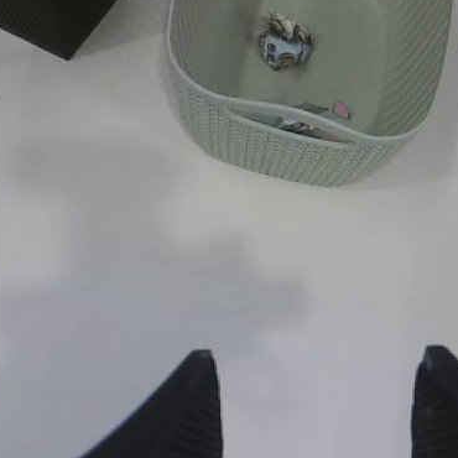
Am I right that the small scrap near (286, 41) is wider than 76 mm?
nope

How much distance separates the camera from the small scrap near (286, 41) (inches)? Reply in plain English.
Looking through the camera, the small scrap near (286, 41) is about 16.6 in away.

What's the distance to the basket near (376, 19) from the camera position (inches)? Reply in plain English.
From the lens, the basket near (376, 19) is about 18.2 in away.

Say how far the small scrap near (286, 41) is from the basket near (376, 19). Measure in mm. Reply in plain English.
The real-world distance between the small scrap near (286, 41) and the basket near (376, 19) is approximately 83 mm.

